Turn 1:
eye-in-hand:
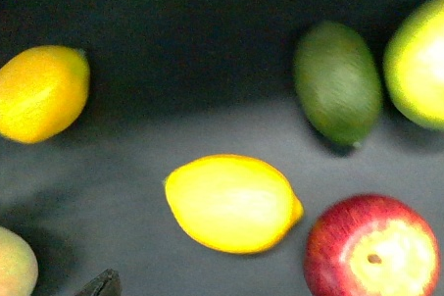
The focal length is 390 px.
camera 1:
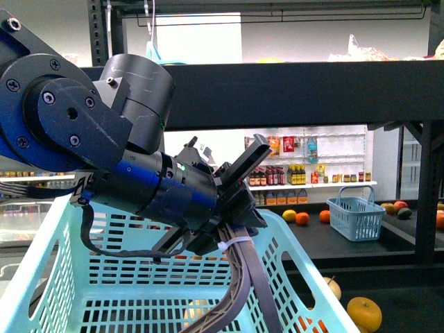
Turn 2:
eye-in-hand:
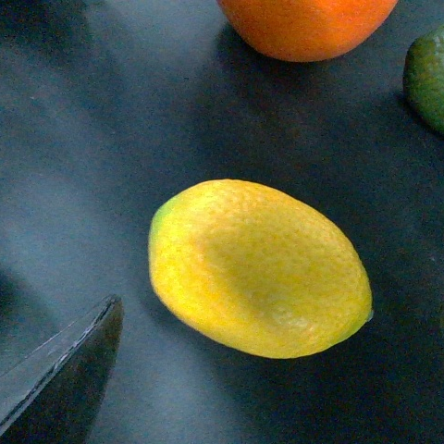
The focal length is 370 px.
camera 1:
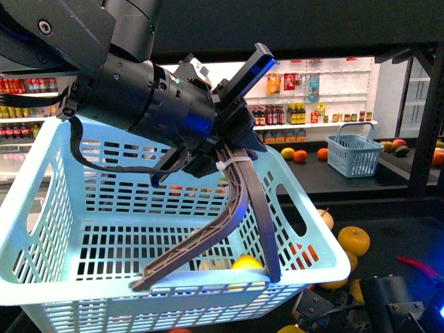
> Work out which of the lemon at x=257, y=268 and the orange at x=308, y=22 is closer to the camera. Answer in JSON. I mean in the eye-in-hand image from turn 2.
{"answer": "lemon"}
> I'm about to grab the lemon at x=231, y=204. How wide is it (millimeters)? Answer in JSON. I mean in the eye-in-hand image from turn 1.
{"answer_mm": 77}
